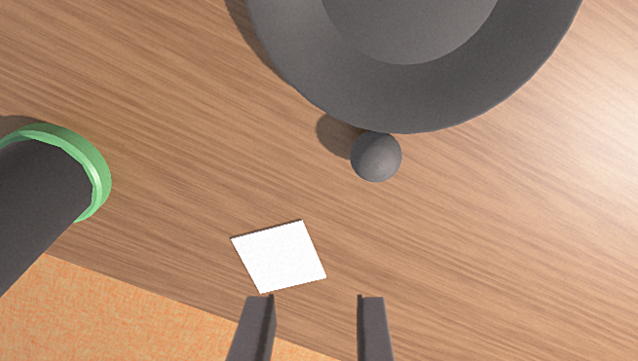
Q1. Check if the plate near column 410, row 34 is closer to camera than the tile near column 280, row 256.
A1. Yes

Q2. Compared to point column 477, row 119, how much farther from the lens is point column 580, row 292?
A2. 3.2 inches

Q3. the ball near column 375, row 156 further from lens than point column 146, row 180
A3. No

Q4. what depth is point column 180, row 261 at
A4. 17.1 inches

Q5. Determine the distance from the tile near column 280, row 256 to the ball near column 375, row 156.
A5. 6.3 inches

Q6. I'd like the distance from the camera to point column 249, row 209.
A6. 15.8 inches

